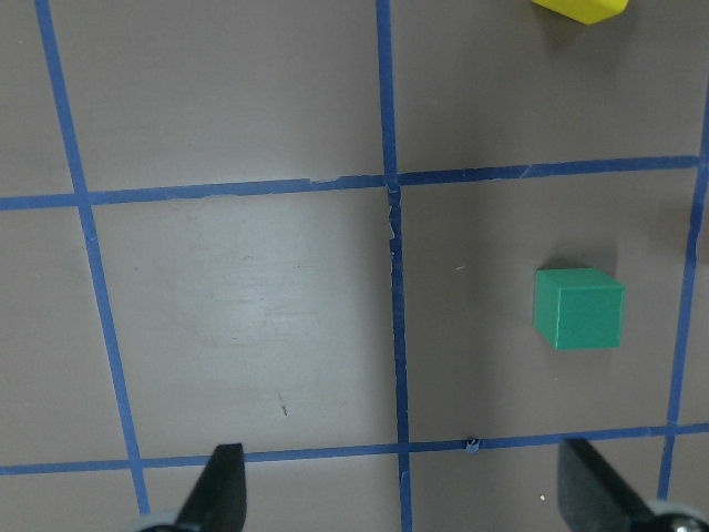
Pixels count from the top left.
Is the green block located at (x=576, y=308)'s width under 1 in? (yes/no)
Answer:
no
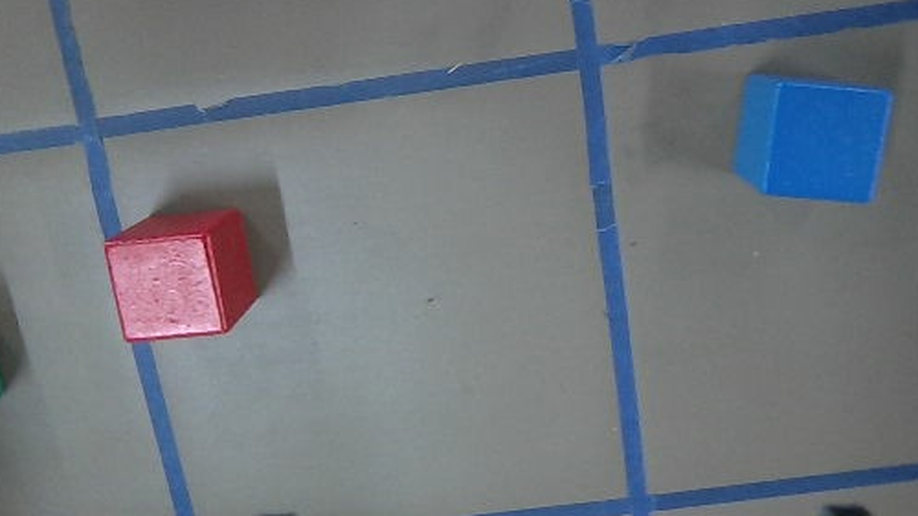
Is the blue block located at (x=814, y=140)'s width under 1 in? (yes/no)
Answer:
no
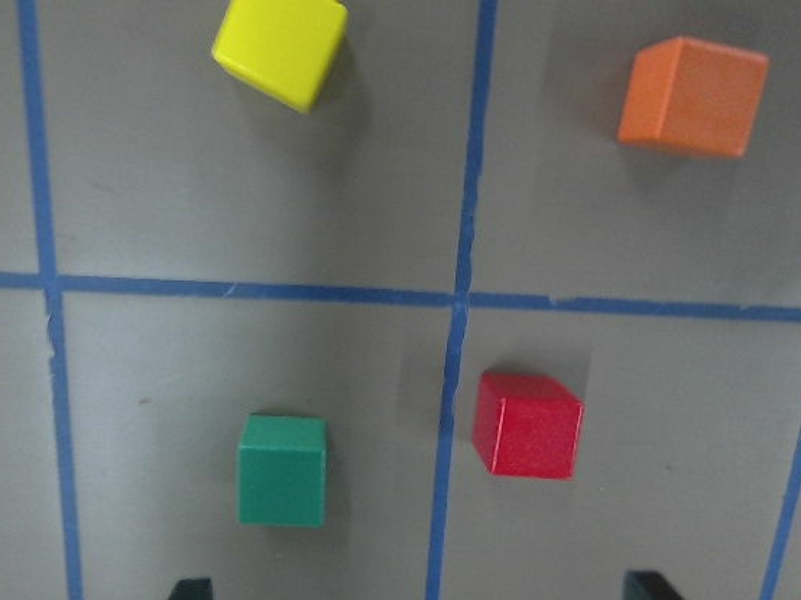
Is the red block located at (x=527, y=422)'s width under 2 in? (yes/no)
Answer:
no
